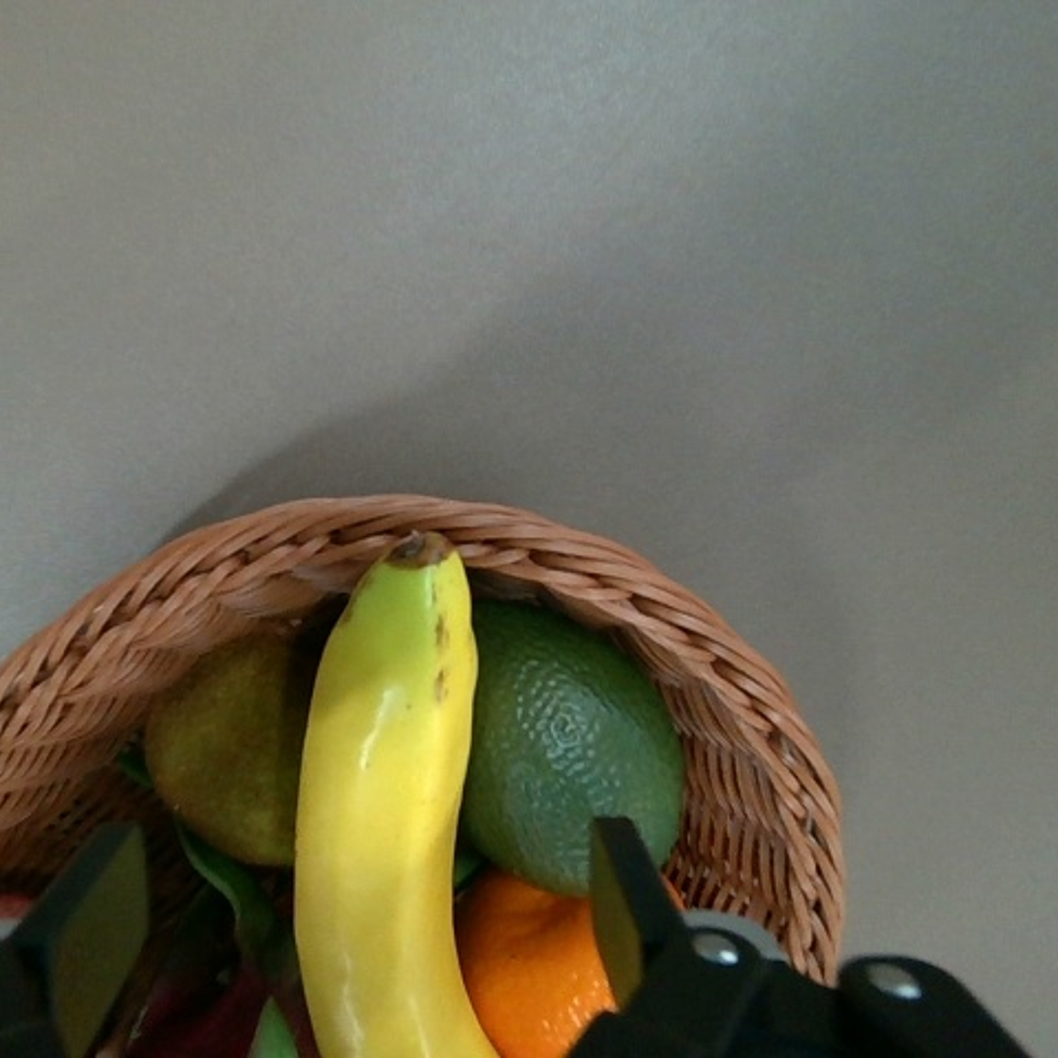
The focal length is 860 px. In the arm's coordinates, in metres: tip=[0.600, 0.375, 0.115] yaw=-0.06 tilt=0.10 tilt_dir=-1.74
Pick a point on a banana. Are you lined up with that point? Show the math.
Banana: at (384, 836)
Spot straight below the gripper: (376, 771)
Offset right in the picture ≈ 0.001 m
Offset up in the picture ≈ -0.016 m
Picture right, in the arm's axes = (cos(yaw), sin(yaw)) = (cos(-0.06), sin(-0.06)) = (0.998, -0.060)
Picture up, in the arm's axes = (-sin(yaw), cos(yaw)) = (0.060, 0.998)
Move = offset right × picture right + offset up × picture up = 0.001 × (0.998, -0.060) + (-0.016) × (0.060, 0.998) = (0.000, -0.016) m
Goal = tip + move = (0.600, 0.375) + (0.000, -0.016) = (0.600, 0.359) m
Length of the move = √(0.000² + (-0.016)²) = 0.016 m
Lined up (within 0.02 m)? 0.016 < 0.02, so yes
